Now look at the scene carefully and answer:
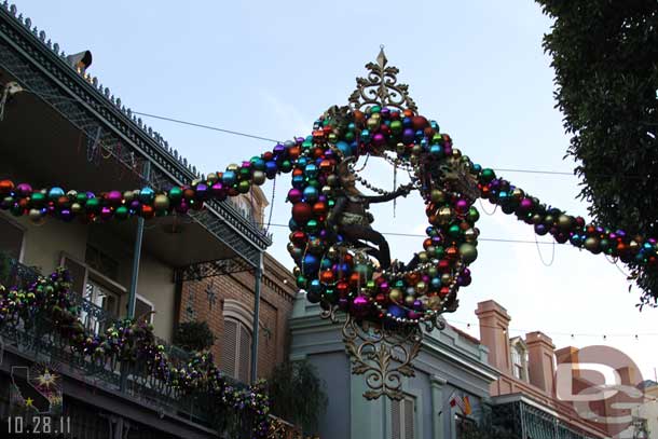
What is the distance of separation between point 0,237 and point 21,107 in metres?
2.11

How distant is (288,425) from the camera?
49.4 ft

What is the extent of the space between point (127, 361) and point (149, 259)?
3.93m

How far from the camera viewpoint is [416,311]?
5.52 m

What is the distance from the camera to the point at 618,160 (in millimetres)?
9086

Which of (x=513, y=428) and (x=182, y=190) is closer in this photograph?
(x=182, y=190)

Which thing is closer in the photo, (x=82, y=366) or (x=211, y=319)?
(x=82, y=366)

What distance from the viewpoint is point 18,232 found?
38.4 feet

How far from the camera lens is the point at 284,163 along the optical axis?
6.02 m

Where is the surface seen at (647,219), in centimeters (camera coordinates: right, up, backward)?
(362, 0, -903)

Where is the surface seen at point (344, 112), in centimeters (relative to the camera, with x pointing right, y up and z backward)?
(12, 79, -591)

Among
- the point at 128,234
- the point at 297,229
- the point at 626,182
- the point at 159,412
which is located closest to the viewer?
the point at 297,229

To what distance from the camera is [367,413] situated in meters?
17.0

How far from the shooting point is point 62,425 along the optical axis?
31.1 feet

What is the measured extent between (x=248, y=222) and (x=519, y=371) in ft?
54.6

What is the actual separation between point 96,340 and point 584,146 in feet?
21.8

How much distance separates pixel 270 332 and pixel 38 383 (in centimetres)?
899

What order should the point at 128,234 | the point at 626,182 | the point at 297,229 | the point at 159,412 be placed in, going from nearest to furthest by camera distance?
the point at 297,229 → the point at 626,182 → the point at 159,412 → the point at 128,234

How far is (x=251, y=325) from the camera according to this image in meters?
17.3

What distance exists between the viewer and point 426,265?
5.62m

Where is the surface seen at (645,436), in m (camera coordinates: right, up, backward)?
(12.30, -8.42, -30.88)

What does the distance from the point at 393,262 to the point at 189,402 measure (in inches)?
309

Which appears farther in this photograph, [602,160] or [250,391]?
[250,391]
